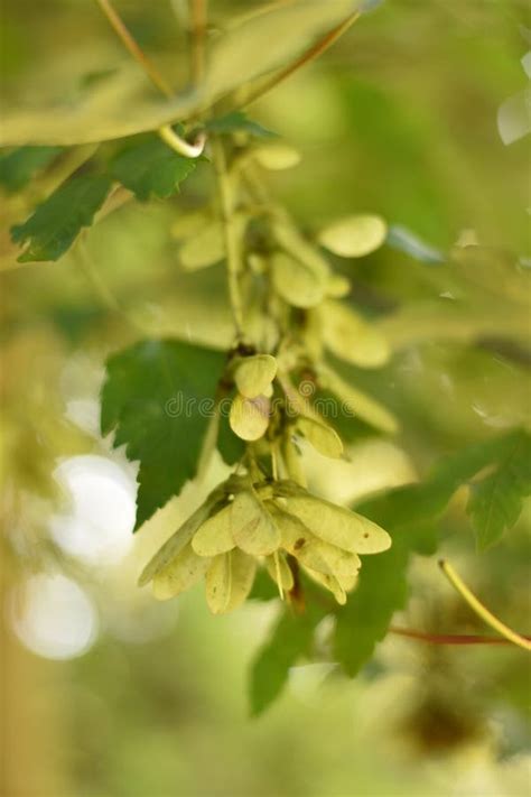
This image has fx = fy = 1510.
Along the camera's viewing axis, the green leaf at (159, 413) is 489 millimeters out.
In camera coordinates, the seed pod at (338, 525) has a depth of 416 millimeters.
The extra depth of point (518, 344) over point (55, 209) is 147 millimeters.
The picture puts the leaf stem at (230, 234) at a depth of 486 millimeters.
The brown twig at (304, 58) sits 489 millimeters from the camera.
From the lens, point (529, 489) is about 471 millimeters away.
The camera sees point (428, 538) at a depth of 510 millimeters.
